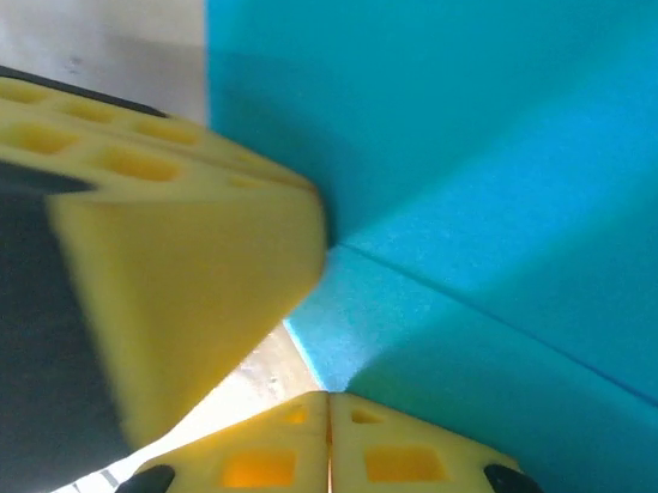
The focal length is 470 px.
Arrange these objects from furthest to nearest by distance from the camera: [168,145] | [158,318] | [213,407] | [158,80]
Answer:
1. [213,407]
2. [158,80]
3. [168,145]
4. [158,318]

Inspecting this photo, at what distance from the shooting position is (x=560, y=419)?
0.06 m

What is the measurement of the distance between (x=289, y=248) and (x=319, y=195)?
0.49 inches

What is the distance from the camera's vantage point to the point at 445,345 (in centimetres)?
7.2

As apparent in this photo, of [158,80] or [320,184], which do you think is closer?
[320,184]

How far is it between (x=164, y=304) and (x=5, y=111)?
0.126 feet

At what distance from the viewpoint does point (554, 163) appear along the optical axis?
5.4 cm

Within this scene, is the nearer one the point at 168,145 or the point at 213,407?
the point at 168,145

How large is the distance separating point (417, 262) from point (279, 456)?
0.04 meters

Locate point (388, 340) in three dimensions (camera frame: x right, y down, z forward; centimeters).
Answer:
(1.0, 1.6, 8.0)

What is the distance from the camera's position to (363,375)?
0.09 metres

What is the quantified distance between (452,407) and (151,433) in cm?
4.5

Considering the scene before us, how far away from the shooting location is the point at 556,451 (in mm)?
66

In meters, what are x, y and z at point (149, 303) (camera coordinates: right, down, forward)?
(-0.021, 0.007, 0.054)

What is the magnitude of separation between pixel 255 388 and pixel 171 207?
0.07m

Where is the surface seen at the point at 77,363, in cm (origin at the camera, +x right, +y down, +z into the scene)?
(-2.9, 1.3, 5.4)

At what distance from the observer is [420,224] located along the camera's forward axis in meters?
0.07

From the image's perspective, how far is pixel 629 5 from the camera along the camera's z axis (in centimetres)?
4.5

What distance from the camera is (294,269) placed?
0.239 feet

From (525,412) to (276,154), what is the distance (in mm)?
57

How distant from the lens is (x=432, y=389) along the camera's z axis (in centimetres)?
7.7

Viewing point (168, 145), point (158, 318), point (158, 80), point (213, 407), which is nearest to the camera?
point (158, 318)
